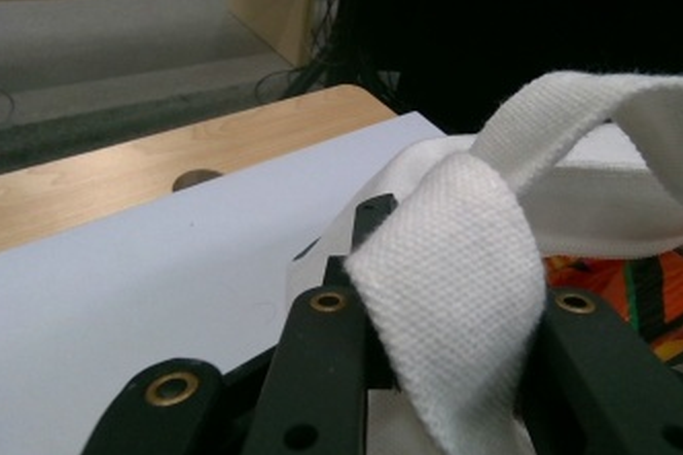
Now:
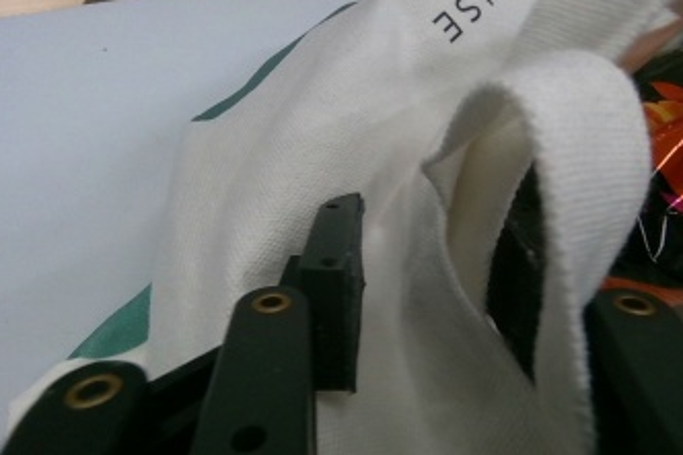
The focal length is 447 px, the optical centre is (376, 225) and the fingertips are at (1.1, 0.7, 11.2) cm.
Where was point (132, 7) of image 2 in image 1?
[211, 187]
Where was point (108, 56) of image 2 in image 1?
[196, 229]
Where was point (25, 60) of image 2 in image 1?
[137, 242]
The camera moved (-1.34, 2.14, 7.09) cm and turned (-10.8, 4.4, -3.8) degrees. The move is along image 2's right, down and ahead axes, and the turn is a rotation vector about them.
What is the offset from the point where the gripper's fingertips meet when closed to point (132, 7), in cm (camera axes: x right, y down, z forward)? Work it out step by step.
Match in image 1: (211, 187)
Lens distortion: small
Without the rotation = (211, 187) rotated by (10.8, -4.4, 3.8) degrees = (170, 84)
Shift in y = 84 - 7 = 77 px
Pixels from centre = 84 - 225 = -141 px
Depth = (focal length * move down - pixels from centre * move ahead) / shift = (447 * 2.14 - (-141) * 7.09) / 77 = (956.58 - (-999.69)) / 77 = 1956.27 / 77 = 25.4 cm
Right of the camera ~ -13.9 cm
Down from the camera ~ -12.6 cm
From the fingertips = (right, down, depth) - fingertips = (-13.9, -12.6, 25.4) - (1.1, 0.7, 11.2) = (-15.0, -13.3, 14.2) cm
If I closed now, would that point be between the fingertips? no
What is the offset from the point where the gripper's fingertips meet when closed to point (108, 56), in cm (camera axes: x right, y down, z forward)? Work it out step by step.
Match in image 1: (196, 229)
Lens distortion: small
Without the rotation = (196, 229) rotated by (10.8, -4.4, 3.8) degrees = (154, 129)
Shift in y = 129 - 56 = 73 px
Pixels from centre = 129 - 225 = -96 px
Depth = (focal length * move down - pixels from centre * move ahead) / shift = (447 * 2.14 - (-96) * 7.09) / 73 = (956.58 - (-680.64)) / 73 = 1637.22 / 73 = 22.4 cm
Right of the camera = (x - centre x) * depth / focal length = (108 - 376) * 22.4 / 447 = -13.4 cm
Down from the camera = (y - centre y) * depth / focal length = (56 - 225) * 22.4 / 447 = -8.5 cm
From the fingertips = (right, down, depth) - fingertips = (-13.4, -8.5, 22.4) - (1.1, 0.7, 11.2) = (-14.5, -9.2, 11.2) cm
If I closed now, would that point be between the fingertips? no
